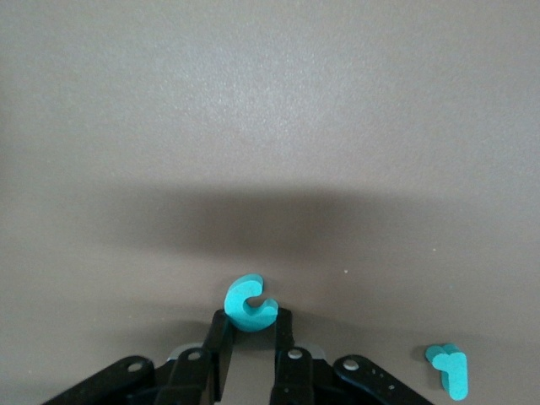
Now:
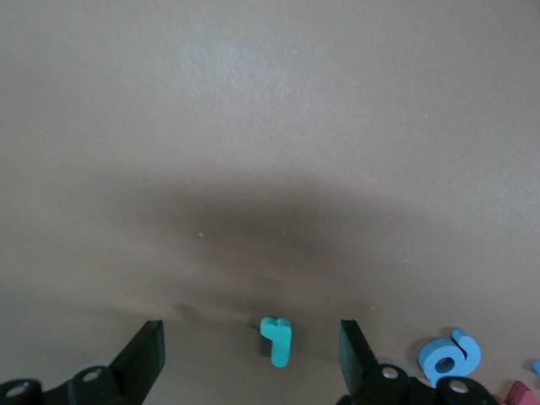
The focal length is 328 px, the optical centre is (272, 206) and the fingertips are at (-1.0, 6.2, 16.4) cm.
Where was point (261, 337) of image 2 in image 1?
[430, 368]
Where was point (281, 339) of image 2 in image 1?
[455, 368]
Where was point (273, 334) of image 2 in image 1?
[445, 363]
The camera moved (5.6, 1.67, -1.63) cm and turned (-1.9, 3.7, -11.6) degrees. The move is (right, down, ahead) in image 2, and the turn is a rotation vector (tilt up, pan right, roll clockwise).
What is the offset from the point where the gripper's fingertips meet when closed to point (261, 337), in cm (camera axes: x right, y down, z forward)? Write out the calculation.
Match in image 1: (430, 368)
Lens distortion: small
Without the rotation = (430, 368) rotated by (1.9, -3.7, 11.6) degrees = (370, 376)
Parallax in x = 370 − 261 = 109 px
Pixels from centre = 370 − 272 = 98 px
Depth = (focal length × move right − pixels from centre × move ahead) ÷ parallax = (328 × 5.6 − 98 × (-1.63)) ÷ 109 = (1836.8 − (-159.74)) ÷ 109 = 1996.54 ÷ 109 = 18.3 cm
Right of the camera = (x − centre x) × depth ÷ focal length = (261 − 272) × 18.3 ÷ 328 = -0.6 cm
Down from the camera = (y − centre y) × depth ÷ focal length = (337 − 206) × 18.3 ÷ 328 = 7.3 cm
Offset = (right, down, depth) − fingertips = (-0.6, 7.3, 18.3) − (-1.0, 6.2, 16.4) = (0.4, 1.1, 1.9) cm
Would the fingertips close on that exact spot? no
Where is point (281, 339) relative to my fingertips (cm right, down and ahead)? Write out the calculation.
Match in image 1: (455, 368)
Lens distortion: small
Without the rotation = (455, 368) rotated by (1.9, -3.7, 11.6) degrees = (392, 380)
Parallax in x = 392 − 281 = 111 px
Pixels from centre = 392 − 272 = 120 px
Depth = (focal length × move right − pixels from centre × move ahead) ÷ parallax = (328 × 5.6 − 120 × (-1.63)) ÷ 111 = (1836.8 − (-195.6)) ÷ 111 = 2032.4 ÷ 111 = 18.3 cm
Right of the camera = (x − centre x) × depth ÷ focal length = (281 − 272) × 18.3 ÷ 328 = 0.5 cm
Down from the camera = (y − centre y) × depth ÷ focal length = (339 − 206) × 18.3 ÷ 328 = 7.4 cm
Offset = (right, down, depth) − fingertips = (0.5, 7.4, 18.3) − (-1.0, 6.2, 16.4) = (1.5, 1.2, 1.9) cm
Would the fingertips close on that exact spot? no
